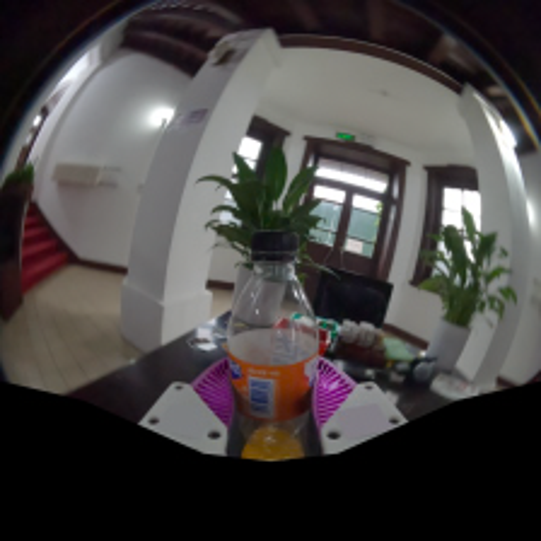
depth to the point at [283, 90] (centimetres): 238
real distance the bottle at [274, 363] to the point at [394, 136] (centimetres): 405
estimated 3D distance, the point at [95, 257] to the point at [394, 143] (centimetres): 526
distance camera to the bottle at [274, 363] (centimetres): 9
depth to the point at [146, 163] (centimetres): 241
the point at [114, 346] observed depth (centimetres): 112
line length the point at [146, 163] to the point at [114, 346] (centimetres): 260
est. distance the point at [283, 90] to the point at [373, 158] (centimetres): 192
